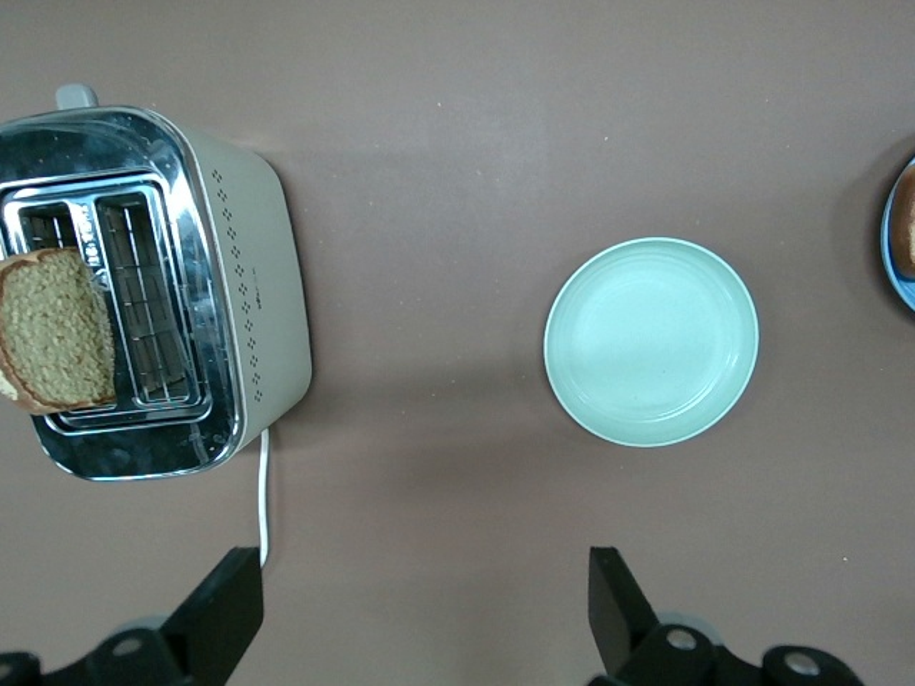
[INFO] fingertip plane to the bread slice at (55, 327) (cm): 19.8
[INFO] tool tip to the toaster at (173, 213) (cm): 29.7
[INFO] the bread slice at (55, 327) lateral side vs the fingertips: left
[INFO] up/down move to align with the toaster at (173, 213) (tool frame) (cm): 13.2 up
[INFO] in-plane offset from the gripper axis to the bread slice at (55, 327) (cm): 25.5 left, then 5.9 up
